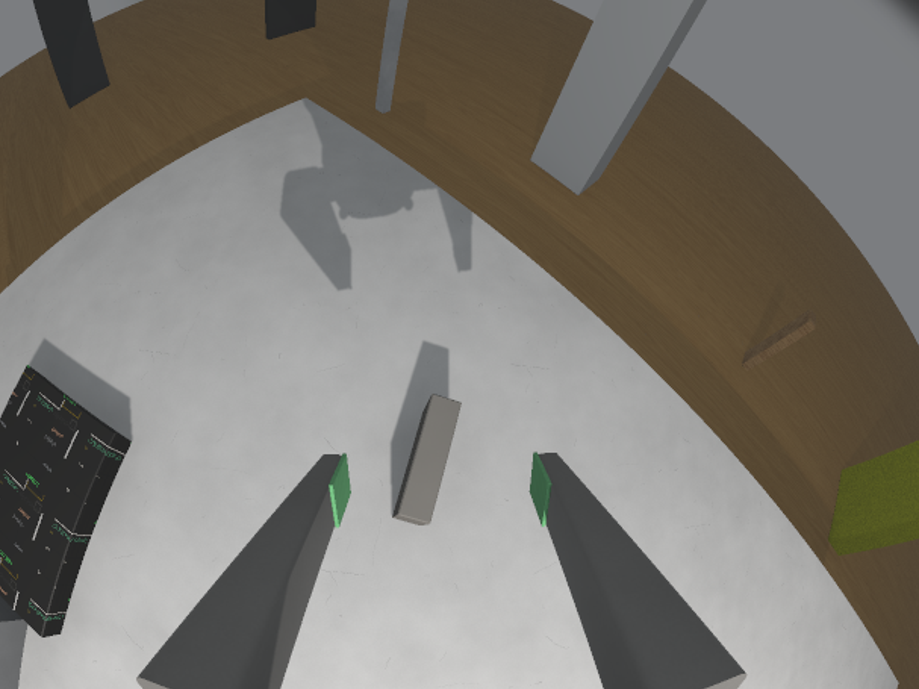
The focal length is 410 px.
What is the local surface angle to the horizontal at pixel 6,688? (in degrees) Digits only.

90

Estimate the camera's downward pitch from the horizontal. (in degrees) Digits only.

60

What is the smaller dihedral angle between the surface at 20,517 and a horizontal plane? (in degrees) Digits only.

0

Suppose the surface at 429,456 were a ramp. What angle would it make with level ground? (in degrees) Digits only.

0

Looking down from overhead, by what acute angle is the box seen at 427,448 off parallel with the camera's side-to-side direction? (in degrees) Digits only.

77

